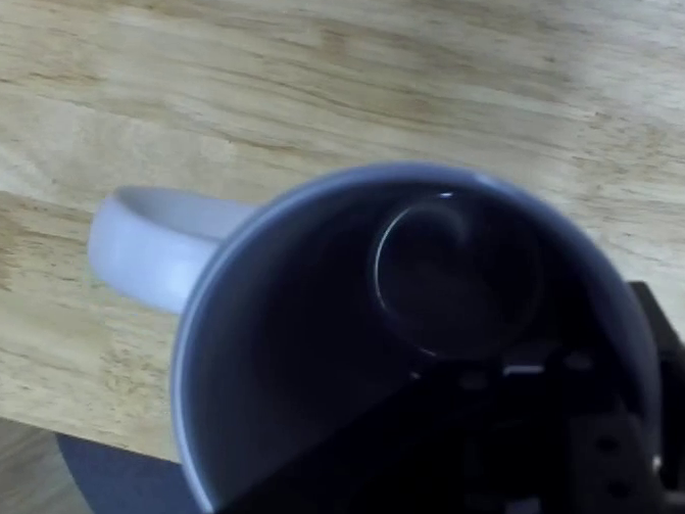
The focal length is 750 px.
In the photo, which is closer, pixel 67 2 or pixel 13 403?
pixel 67 2

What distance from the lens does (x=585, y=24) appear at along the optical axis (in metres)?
0.318

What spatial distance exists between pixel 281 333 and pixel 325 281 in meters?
0.030

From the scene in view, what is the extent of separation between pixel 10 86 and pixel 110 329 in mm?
128

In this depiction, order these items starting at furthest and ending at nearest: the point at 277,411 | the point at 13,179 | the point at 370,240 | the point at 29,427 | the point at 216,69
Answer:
the point at 29,427 → the point at 13,179 → the point at 216,69 → the point at 370,240 → the point at 277,411

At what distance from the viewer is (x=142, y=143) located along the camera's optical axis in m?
0.383

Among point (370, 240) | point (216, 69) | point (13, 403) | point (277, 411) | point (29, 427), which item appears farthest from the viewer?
point (29, 427)

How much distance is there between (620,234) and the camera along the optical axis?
333 millimetres

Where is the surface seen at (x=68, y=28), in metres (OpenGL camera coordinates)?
(-0.127, 0.109, -0.380)

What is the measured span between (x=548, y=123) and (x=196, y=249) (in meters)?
0.217

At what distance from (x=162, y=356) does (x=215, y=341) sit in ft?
0.886

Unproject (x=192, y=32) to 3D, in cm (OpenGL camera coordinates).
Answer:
(-6.8, 10.5, -36.5)

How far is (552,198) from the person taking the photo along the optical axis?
0.338 m

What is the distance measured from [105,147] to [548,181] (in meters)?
0.215

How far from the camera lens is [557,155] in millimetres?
333

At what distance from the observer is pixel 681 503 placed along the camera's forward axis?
0.091 metres

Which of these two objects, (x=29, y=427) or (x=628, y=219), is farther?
(x=29, y=427)

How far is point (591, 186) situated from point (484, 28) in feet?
0.286

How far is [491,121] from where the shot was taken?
338mm

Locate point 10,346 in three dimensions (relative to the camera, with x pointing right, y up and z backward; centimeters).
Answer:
(-16.9, -4.6, -42.6)

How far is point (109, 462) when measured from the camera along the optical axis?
686 mm

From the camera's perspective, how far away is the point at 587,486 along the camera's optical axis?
0.284ft
